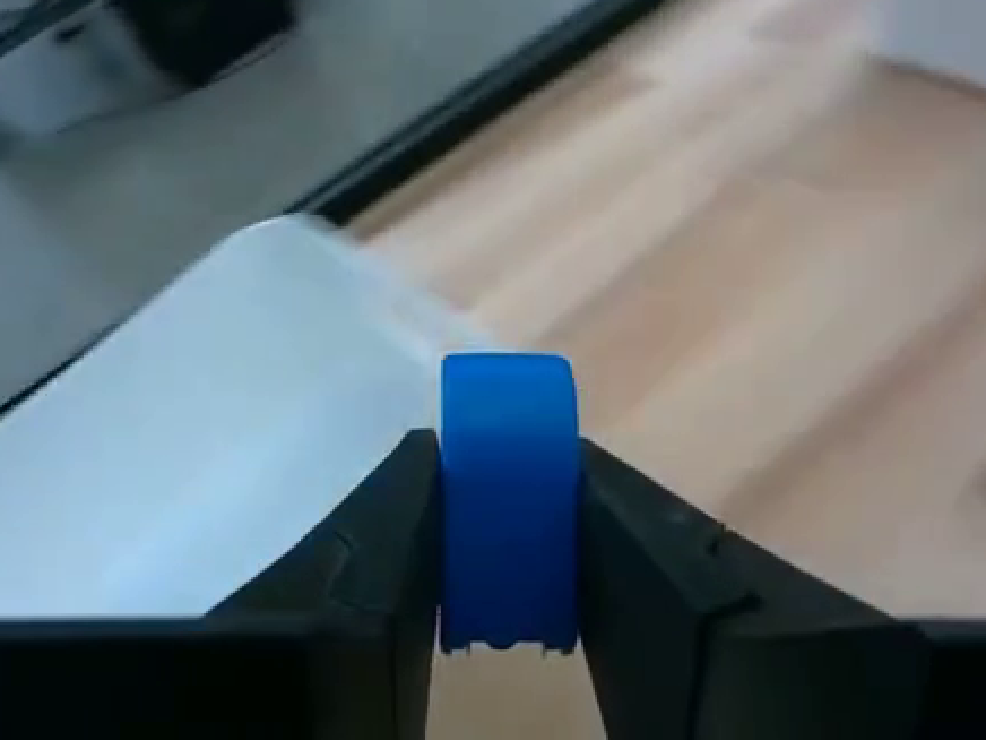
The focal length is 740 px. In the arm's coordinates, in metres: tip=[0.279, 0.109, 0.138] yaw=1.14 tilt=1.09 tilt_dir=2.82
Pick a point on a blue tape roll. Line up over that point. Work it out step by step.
Blue tape roll: at (509, 489)
Going straight down, the gripper lands at: (501, 467)
Gap right in the picture ~ 0.003 m
Gap up in the picture ~ -0.013 m
Picture right, in the arm's axes = (cos(yaw), sin(yaw)) = (cos(1.14), sin(1.14)) = (0.418, 0.909)
Picture up, in the arm's axes = (-sin(yaw), cos(yaw)) = (-0.909, 0.418)
Move = gap right * picture right + gap up * picture up = 0.003 * (0.418, 0.909) + (-0.013) * (-0.909, 0.418) = (0.013, -0.003) m
Target = tip + move = (0.279, 0.109) + (0.013, -0.003) = (0.292, 0.106) m
Distance to move = sqrt(0.013**2 + (-0.003)**2) = 0.013 m
Already lined up (within 0.02 m)? 0.013 < 0.02, so yes
